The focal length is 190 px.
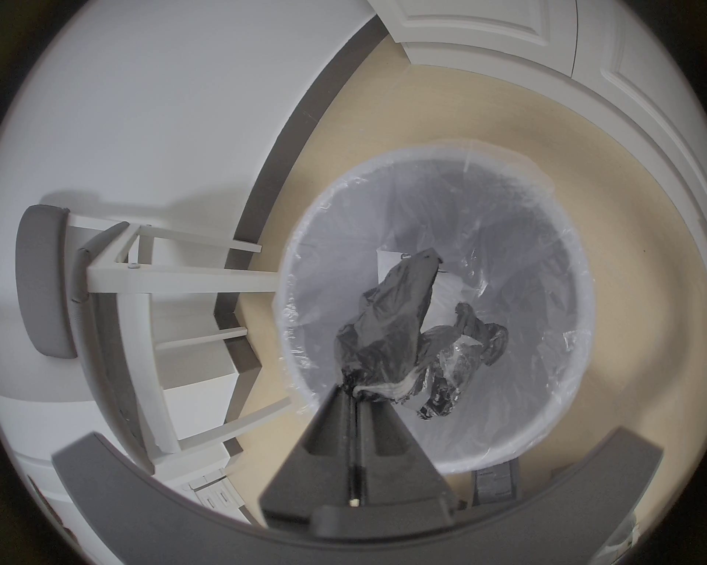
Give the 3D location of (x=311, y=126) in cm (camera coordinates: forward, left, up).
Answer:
(49.2, 13.3, 49.9)

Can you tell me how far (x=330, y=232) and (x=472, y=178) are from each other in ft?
0.383

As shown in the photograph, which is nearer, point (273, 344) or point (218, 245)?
point (218, 245)

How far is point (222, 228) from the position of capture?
516 mm

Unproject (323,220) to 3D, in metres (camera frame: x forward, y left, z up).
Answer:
(0.156, 0.025, 0.054)

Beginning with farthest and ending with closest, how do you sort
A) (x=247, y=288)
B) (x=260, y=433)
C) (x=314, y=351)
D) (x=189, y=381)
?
1. (x=260, y=433)
2. (x=189, y=381)
3. (x=247, y=288)
4. (x=314, y=351)

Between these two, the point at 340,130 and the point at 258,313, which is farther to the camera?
the point at 258,313

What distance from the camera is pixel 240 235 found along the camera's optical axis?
0.572 metres

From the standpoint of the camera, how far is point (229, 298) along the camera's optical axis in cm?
68.3

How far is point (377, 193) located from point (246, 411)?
3.419ft

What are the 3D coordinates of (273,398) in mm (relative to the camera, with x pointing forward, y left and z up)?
(590, 288, -413)

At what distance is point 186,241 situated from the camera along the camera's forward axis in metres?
0.446

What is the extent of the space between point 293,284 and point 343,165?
40.6cm

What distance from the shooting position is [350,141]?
429 mm

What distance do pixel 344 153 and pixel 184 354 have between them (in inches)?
30.28

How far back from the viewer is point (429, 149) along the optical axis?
0.335ft

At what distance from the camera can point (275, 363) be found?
0.575 m

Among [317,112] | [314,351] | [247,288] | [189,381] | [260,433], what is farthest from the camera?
[260,433]

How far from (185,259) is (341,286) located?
0.589 metres

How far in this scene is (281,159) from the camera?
50.9 centimetres

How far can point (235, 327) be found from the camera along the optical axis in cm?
64.9

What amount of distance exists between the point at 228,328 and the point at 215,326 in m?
0.048
